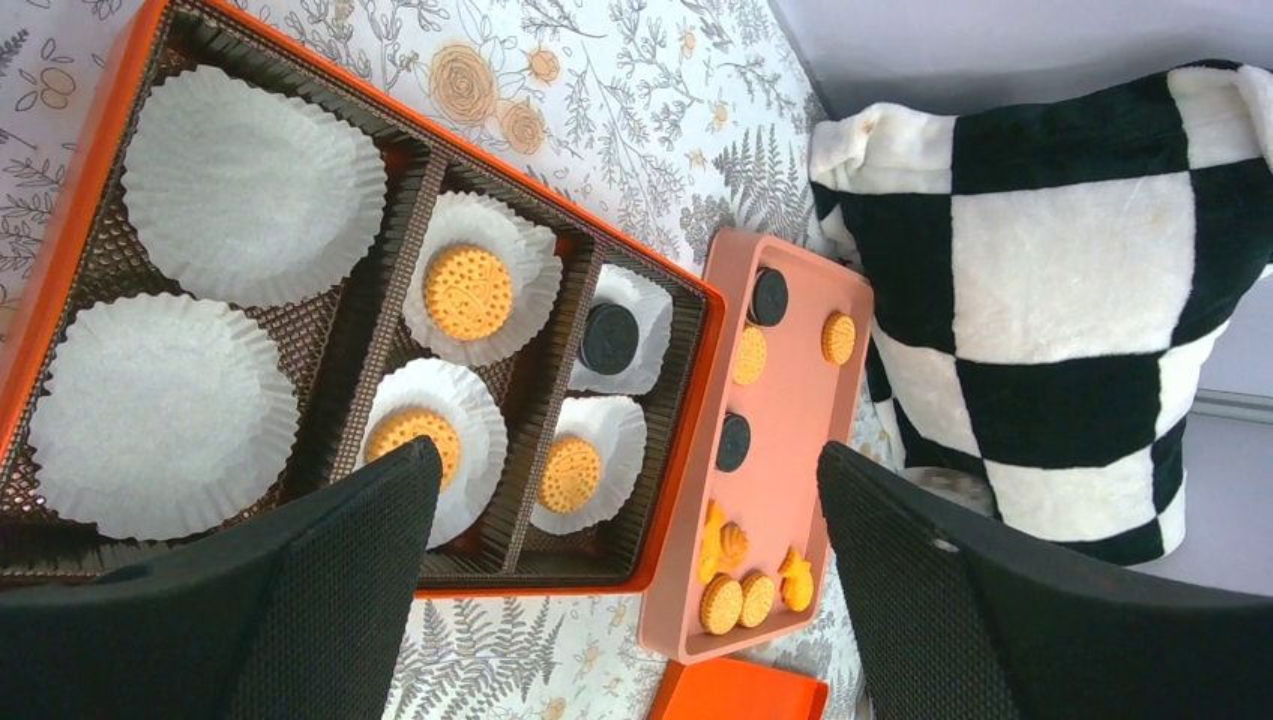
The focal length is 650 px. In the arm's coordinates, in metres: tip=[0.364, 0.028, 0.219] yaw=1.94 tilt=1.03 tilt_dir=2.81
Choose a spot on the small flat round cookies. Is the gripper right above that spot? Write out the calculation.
Small flat round cookies: pixel (467, 291)
Spot straight below the gripper: (302, 361)
Gap right in the picture ~ 0.080 m
Gap up in the picture ~ 0.028 m
Picture right, in the arm's axes = (cos(yaw), sin(yaw)) = (cos(1.94), sin(1.94)) = (-0.361, 0.933)
Picture up, in the arm's axes = (-sin(yaw), cos(yaw)) = (-0.933, -0.361)
Move = gap right * picture right + gap up * picture up = 0.080 * (-0.361, 0.933) + 0.028 * (-0.933, -0.361) = (-0.055, 0.065) m
Target = tip + move = (0.364, 0.028) + (-0.055, 0.065) = (0.309, 0.093) m
Distance to move = sqrt((-0.055)**2 + 0.065**2) = 0.085 m
Lined up (within 0.02 m)? 0.085 >= 0.02, so no
